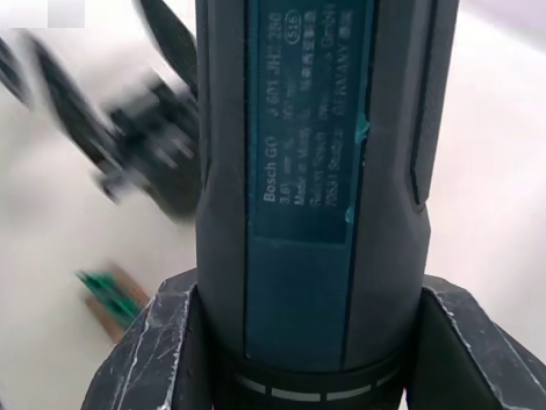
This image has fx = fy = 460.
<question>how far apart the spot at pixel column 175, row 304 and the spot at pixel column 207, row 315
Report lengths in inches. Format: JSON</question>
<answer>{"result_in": 0.2}</answer>
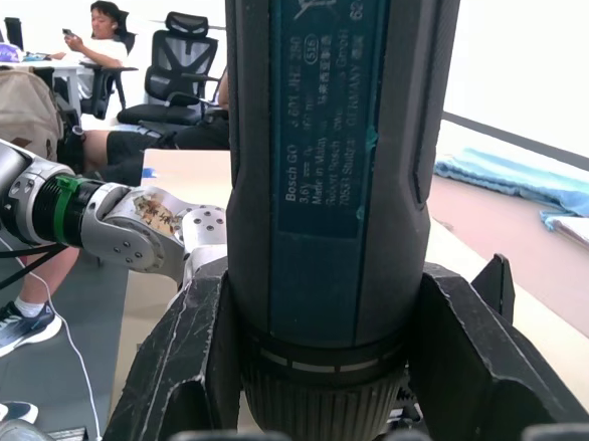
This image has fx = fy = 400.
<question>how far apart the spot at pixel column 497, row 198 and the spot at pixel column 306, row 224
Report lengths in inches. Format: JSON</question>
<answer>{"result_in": 27.0}</answer>
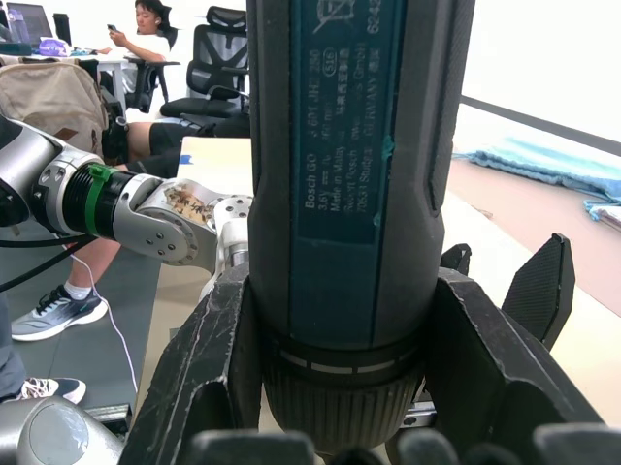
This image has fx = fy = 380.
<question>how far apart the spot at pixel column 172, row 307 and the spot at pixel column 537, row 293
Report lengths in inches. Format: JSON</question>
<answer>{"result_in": 9.9}</answer>
